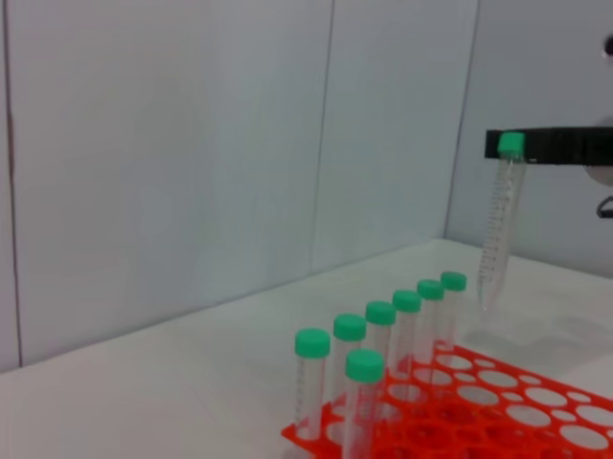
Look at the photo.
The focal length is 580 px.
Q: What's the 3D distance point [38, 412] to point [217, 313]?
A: 9.4in.
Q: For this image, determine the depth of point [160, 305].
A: 24.4in.
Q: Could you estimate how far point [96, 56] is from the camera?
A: 19.9in.
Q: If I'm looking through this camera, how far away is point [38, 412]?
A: 17.6in.
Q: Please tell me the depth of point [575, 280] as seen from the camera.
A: 34.7in.
